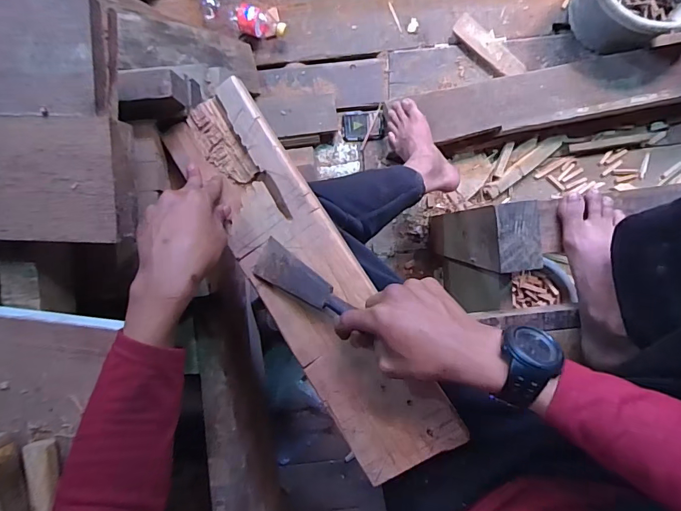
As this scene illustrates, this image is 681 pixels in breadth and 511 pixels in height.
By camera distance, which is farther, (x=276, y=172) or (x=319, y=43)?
(x=319, y=43)

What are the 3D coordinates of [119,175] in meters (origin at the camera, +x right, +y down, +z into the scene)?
(-0.206, -0.074, 0.391)

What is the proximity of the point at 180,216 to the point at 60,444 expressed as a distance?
25.8 centimetres

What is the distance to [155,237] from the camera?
0.38 m

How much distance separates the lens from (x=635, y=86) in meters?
0.93

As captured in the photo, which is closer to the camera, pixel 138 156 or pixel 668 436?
pixel 668 436

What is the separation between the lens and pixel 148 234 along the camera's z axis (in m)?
0.39

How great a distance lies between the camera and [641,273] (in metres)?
0.44

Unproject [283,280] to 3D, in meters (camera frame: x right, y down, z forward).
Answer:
(-0.063, 0.028, 0.459)

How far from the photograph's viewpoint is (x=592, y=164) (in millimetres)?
1028

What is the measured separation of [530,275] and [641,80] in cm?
49.1

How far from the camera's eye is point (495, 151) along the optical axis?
3.357 ft

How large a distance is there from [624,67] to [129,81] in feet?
3.24

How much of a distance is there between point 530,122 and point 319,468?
105.5cm

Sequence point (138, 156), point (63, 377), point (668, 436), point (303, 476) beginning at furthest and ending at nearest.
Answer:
1. point (303, 476)
2. point (138, 156)
3. point (63, 377)
4. point (668, 436)

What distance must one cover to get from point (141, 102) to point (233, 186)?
0.448 ft

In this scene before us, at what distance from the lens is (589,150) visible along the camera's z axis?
1.02 meters

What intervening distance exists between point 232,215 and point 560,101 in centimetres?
82.2

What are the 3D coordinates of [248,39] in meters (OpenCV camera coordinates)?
(-0.223, -0.522, 1.020)

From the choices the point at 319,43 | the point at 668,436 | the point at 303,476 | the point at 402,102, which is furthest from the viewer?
the point at 303,476

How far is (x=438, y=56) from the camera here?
1016 millimetres

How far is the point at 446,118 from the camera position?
0.94 meters
